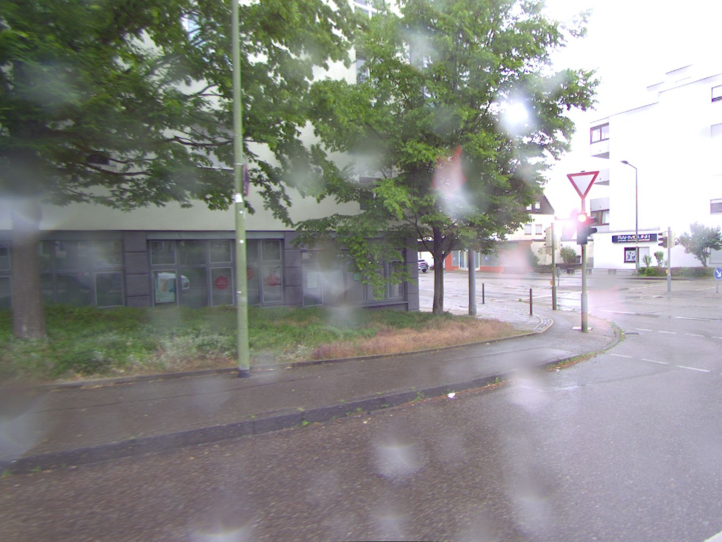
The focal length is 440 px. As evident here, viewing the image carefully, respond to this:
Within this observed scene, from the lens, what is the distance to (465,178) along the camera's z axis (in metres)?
9.93

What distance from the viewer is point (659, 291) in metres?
22.0

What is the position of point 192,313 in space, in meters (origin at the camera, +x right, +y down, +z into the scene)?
(-3.44, 0.85, 9.40)

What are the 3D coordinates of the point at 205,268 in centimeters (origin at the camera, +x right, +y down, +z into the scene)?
(-399, -7, 1177)

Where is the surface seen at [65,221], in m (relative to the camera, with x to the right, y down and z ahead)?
(-6.43, -1.02, 10.21)

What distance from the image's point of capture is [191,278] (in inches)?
466

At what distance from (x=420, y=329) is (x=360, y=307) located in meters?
3.52

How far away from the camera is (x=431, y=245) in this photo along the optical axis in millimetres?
11194

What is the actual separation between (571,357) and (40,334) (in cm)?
838

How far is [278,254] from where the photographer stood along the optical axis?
1269cm

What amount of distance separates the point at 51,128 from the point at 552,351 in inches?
336

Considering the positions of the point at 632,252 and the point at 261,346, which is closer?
the point at 261,346

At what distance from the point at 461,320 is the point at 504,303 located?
1005cm

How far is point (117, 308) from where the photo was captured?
31.7 feet

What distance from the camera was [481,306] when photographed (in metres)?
18.1

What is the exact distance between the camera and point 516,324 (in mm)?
12012

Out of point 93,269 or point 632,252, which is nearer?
point 93,269

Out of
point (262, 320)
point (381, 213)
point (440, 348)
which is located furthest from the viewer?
point (381, 213)

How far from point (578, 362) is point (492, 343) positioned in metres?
1.69

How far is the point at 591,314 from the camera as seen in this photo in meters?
14.9

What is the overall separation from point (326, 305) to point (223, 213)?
3.52m

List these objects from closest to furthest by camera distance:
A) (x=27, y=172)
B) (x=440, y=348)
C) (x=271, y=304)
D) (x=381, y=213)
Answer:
(x=27, y=172)
(x=440, y=348)
(x=381, y=213)
(x=271, y=304)

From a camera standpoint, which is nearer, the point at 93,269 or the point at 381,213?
the point at 381,213
